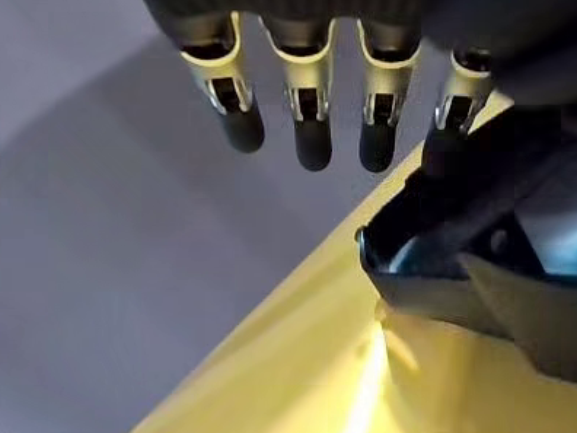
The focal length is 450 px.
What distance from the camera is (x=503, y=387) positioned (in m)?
0.130

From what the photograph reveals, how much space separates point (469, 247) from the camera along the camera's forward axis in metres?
0.085

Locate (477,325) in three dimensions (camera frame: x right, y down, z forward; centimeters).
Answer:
(4.6, 2.6, 10.5)

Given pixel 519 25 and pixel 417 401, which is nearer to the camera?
pixel 519 25

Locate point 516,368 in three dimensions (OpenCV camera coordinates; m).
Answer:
(0.070, 0.046, 0.129)

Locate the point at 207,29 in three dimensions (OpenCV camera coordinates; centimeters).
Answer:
(-2.0, -4.6, 12.8)

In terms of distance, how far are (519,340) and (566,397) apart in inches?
2.68

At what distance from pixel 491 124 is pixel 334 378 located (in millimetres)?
109

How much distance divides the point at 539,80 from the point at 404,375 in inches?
4.64

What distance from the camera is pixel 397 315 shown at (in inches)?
6.35

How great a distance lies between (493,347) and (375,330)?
0.046 meters

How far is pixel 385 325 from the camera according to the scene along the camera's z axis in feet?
0.555

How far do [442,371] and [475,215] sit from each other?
5.6cm

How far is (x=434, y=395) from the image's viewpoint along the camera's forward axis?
0.142 metres

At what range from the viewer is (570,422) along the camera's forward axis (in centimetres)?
11.4

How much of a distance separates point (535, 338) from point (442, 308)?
4.3cm

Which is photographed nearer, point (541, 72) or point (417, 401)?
point (541, 72)

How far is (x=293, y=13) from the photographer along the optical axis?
7.8cm

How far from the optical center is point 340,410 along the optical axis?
157 millimetres

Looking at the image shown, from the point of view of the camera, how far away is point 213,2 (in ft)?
0.273
